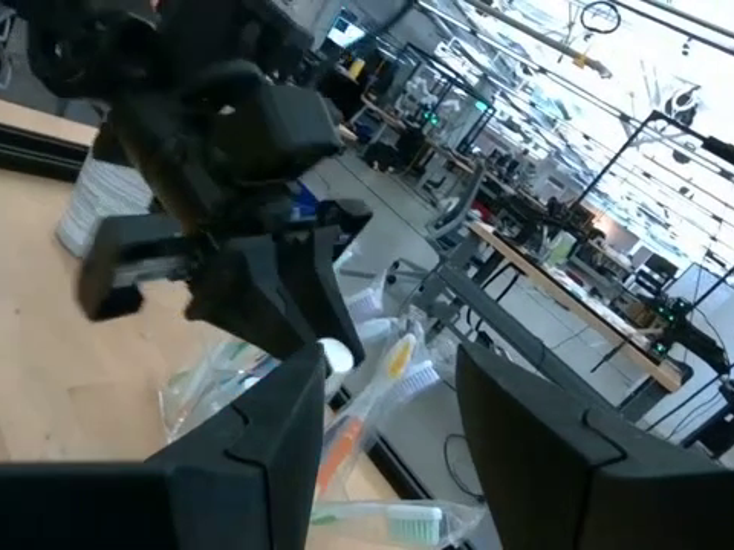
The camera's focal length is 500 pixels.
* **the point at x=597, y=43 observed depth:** 4.80 meters
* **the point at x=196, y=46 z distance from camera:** 0.26 meters
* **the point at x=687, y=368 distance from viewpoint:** 2.48 meters
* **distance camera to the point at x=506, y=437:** 0.08 meters
